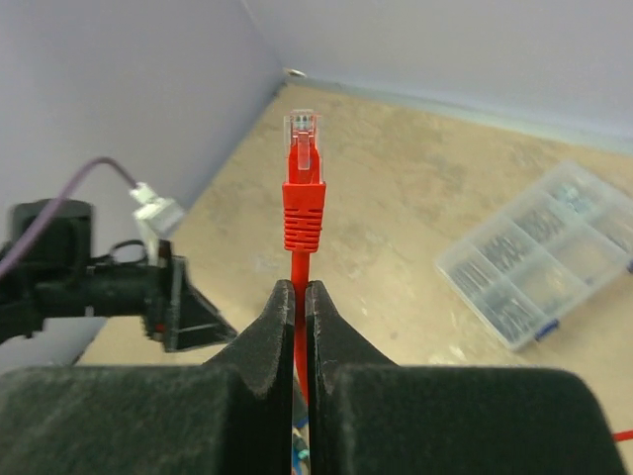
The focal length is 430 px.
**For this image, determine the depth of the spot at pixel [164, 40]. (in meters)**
0.719 meters

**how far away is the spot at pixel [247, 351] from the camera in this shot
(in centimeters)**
8.3 centimeters

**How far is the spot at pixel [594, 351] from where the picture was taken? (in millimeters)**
443 millimeters

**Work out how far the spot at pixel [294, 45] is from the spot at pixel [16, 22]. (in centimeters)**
44.9 centimeters

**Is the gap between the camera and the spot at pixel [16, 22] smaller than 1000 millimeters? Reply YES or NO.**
YES

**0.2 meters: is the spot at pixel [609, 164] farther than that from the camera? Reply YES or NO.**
YES

